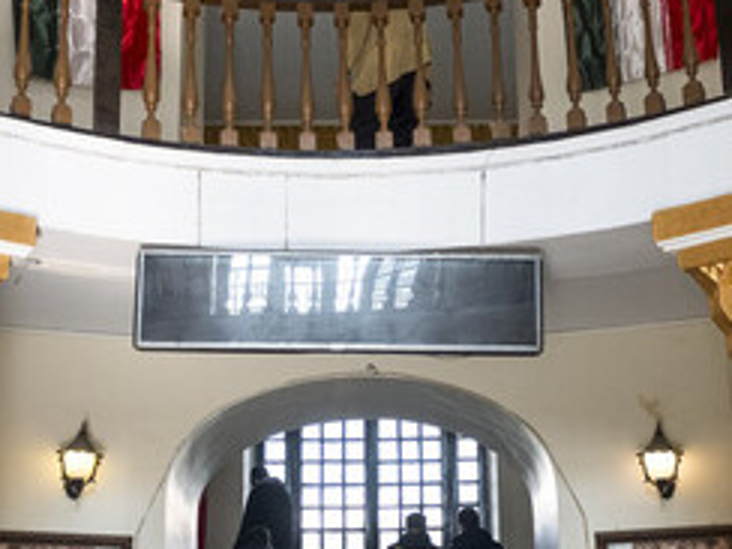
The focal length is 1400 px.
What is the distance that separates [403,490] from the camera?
58.6 ft

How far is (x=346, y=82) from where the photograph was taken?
7.94 meters

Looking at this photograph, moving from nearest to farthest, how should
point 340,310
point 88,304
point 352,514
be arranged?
point 340,310, point 88,304, point 352,514

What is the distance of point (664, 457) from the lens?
347 inches

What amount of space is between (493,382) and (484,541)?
2.06 metres

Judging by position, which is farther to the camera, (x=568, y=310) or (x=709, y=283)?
(x=568, y=310)

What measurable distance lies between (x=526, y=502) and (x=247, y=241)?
30.5 feet

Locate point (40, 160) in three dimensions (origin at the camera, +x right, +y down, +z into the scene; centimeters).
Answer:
(-169, -59, 739)

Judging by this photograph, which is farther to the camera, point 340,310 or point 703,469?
point 703,469

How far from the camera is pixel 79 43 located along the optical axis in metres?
9.58

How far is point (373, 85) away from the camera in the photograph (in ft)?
32.0

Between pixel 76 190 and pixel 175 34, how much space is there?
296cm

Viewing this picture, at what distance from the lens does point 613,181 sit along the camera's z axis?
24.2 feet

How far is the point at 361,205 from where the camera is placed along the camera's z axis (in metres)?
7.76

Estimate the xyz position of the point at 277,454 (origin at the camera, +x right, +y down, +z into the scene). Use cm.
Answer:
(-113, 231, 1791)

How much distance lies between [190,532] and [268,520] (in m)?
3.01

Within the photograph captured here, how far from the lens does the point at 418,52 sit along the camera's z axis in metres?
8.01

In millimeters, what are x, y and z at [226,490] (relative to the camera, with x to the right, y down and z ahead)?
(-1627, 2525, 16270)

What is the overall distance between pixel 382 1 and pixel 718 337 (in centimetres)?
310

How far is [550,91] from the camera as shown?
978 centimetres

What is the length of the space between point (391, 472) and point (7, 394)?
9.42m

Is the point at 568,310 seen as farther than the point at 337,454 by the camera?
No

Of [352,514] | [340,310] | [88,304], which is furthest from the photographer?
[352,514]
